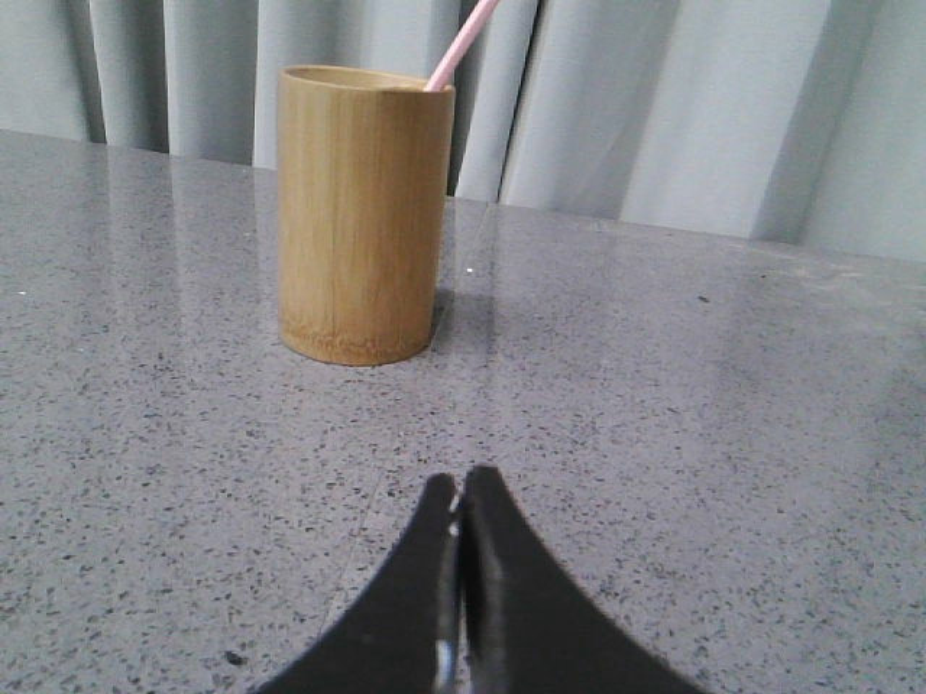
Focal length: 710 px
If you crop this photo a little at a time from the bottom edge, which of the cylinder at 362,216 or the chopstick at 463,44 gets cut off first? the cylinder
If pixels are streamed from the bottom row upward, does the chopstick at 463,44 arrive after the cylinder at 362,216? yes
